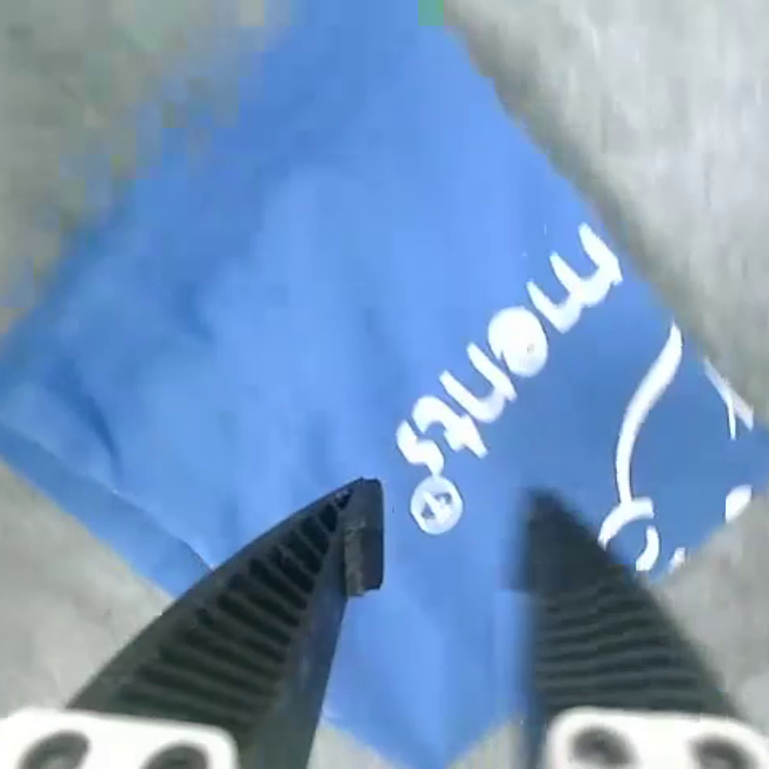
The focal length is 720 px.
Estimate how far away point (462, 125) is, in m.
0.176
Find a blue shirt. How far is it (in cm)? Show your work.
Pixel: (308, 273)
Edge pixels: (172, 594), (579, 197)
Apparent size = sqrt((579 - 172)^2 + (594 - 197)^2) = 569 px
Physical size: about 16.0 cm
Depth = focal length * physical size / apparent size = 720 * 16.0 / 569 = 20.2 cm
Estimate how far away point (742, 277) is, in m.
0.198
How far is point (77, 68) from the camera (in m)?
0.174
